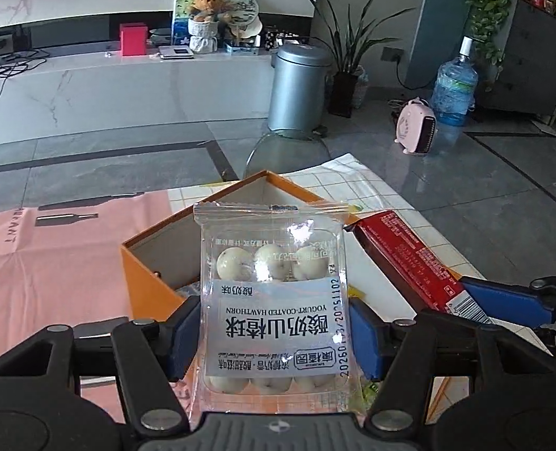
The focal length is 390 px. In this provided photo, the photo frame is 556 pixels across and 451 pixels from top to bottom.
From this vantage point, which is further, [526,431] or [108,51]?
[108,51]

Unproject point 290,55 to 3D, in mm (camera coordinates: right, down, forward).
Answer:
(51, -721, 1560)

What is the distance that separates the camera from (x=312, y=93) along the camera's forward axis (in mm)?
1658

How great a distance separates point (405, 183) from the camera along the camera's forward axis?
1.579 meters

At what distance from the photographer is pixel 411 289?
0.174 metres

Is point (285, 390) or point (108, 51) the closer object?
point (285, 390)

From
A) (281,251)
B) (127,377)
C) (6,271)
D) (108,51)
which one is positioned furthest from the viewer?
(108,51)

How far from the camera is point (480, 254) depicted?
4.196 ft

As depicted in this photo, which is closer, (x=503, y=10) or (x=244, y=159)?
(x=244, y=159)

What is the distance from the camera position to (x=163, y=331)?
0.109 m

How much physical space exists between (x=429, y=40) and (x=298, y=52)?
1228 millimetres

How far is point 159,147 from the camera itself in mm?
1547

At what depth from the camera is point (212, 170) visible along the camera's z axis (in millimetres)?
1462

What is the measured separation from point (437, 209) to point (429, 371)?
151.4 centimetres

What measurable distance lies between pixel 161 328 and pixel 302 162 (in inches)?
60.17

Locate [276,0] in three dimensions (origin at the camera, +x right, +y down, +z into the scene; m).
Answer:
(-0.006, -1.141, 1.766)

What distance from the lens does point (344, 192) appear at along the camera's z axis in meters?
0.688

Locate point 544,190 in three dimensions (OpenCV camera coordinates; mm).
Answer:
(1470, -180, 1806)

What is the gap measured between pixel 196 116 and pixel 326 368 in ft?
5.758

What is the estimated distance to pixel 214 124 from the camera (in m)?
1.768

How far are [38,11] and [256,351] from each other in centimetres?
189.7

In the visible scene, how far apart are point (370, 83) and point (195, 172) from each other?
142.7 cm

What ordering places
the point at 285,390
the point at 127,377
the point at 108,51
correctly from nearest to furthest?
the point at 127,377, the point at 285,390, the point at 108,51
